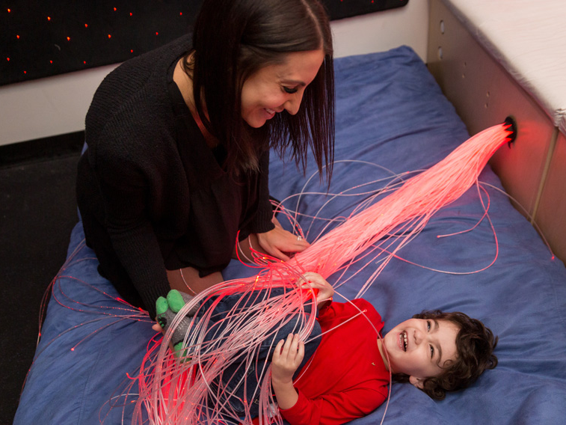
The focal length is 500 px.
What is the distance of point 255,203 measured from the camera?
5.47ft

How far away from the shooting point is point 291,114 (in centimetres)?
114

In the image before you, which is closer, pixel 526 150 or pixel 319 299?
pixel 319 299

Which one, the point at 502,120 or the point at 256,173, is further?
the point at 502,120

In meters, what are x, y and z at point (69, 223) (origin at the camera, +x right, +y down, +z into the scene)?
(-1.08, 0.06, 2.56)

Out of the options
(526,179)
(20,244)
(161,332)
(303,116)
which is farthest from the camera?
(20,244)

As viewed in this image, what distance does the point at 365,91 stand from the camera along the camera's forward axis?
2.45 m

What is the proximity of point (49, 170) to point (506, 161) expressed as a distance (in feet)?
7.86

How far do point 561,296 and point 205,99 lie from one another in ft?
3.99

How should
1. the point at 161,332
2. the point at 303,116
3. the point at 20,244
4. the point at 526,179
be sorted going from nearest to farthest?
the point at 303,116
the point at 161,332
the point at 526,179
the point at 20,244

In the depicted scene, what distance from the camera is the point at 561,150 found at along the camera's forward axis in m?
1.59

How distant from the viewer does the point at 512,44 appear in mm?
1784

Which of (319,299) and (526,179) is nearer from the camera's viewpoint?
(319,299)

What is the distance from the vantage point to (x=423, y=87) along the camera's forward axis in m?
2.44

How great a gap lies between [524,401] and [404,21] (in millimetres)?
2214

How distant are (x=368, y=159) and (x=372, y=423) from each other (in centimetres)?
112

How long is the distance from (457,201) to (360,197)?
0.36 metres

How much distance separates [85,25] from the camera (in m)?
2.47

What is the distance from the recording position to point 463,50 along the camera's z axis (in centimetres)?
226

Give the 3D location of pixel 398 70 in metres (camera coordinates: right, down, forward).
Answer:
(0.59, -0.72, 2.54)

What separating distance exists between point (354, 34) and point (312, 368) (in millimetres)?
2064

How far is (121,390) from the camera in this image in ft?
4.69

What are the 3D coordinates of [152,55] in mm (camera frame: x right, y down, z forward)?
(-318, -381, 1221)
